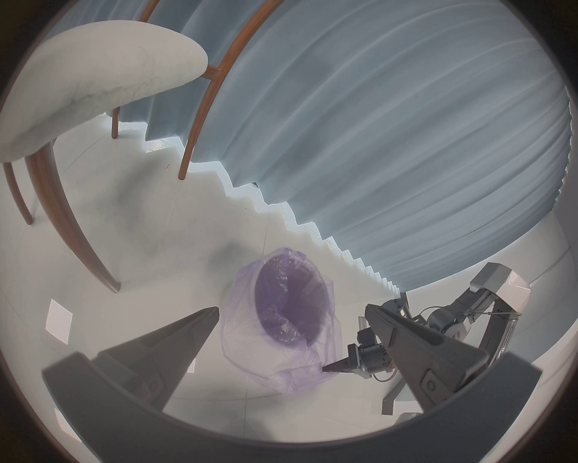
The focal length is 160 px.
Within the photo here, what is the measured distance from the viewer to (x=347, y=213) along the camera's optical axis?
0.801 metres

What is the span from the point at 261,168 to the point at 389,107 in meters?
0.505

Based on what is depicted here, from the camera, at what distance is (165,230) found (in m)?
0.403

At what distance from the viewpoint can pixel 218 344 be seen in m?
0.367

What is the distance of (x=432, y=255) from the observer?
1036 mm

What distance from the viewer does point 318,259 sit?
87.1 centimetres

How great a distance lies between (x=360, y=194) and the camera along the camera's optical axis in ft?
2.367

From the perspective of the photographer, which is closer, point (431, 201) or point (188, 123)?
point (188, 123)

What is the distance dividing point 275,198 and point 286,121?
0.345 metres

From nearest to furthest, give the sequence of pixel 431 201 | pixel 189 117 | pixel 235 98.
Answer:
pixel 235 98, pixel 189 117, pixel 431 201

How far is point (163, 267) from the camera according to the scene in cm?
36.0

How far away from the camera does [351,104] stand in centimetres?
39.4

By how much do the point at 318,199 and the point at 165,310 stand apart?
2.321 feet

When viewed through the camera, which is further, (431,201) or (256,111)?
(431,201)

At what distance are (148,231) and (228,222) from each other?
28.1 cm

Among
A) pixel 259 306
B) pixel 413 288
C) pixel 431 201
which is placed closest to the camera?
pixel 259 306

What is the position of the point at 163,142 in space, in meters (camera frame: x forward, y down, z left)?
(0.470, -0.361, 0.506)

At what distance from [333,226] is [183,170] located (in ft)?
2.513

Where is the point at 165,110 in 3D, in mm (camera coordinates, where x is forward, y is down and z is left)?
(347, -404, 411)

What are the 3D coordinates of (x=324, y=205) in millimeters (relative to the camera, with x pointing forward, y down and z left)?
(705, -122, -165)

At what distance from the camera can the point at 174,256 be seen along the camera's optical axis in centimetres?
39.5

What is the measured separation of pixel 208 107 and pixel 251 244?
1.572ft

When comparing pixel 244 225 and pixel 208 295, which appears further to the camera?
pixel 244 225
